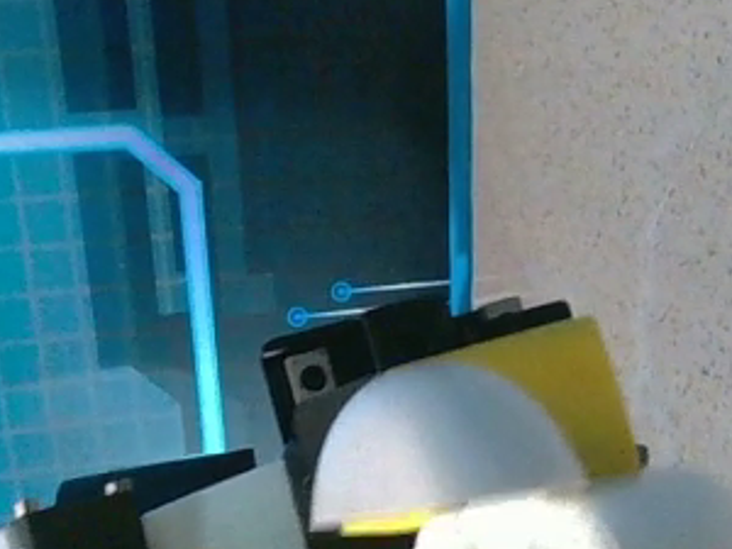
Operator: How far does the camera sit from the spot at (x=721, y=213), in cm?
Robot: 43.2 cm.
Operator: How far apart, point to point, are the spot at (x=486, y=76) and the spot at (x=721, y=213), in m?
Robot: 0.297 m.
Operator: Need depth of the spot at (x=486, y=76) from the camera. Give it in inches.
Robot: 27.4 in.
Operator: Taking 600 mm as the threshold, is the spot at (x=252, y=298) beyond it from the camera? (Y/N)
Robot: Y.
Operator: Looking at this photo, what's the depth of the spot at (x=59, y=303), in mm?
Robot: 768 mm.
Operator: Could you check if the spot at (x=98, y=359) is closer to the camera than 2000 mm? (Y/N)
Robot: Y.
